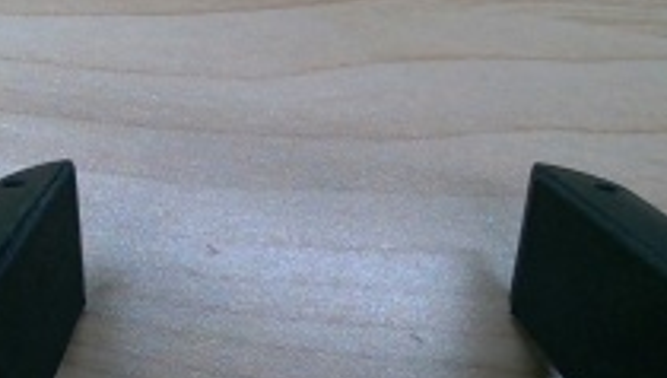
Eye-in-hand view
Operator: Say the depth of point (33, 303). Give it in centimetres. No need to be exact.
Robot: 7 centimetres.
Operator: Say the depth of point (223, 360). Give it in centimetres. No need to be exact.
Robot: 10 centimetres.
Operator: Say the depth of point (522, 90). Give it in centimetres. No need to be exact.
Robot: 13 centimetres.
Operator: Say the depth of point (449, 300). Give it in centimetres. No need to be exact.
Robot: 11 centimetres.
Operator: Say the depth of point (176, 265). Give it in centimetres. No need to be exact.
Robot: 11 centimetres.
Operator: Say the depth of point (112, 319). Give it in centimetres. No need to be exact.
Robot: 10 centimetres.
